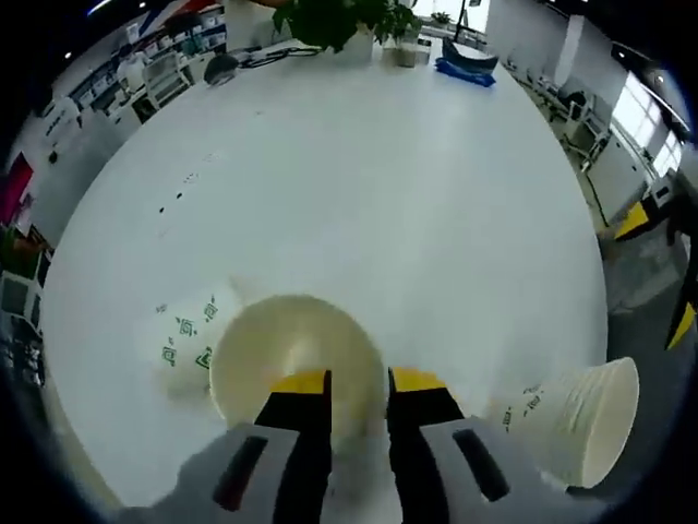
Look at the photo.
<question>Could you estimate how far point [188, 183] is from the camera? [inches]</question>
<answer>About 9.6 in</answer>
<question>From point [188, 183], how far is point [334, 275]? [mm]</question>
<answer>About 250 mm</answer>
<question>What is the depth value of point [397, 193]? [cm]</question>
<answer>About 22.4 cm</answer>
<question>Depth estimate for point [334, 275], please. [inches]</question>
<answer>About 7.3 in</answer>
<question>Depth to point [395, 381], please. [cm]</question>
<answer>About 8.8 cm</answer>
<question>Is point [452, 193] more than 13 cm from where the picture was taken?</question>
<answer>Yep</answer>
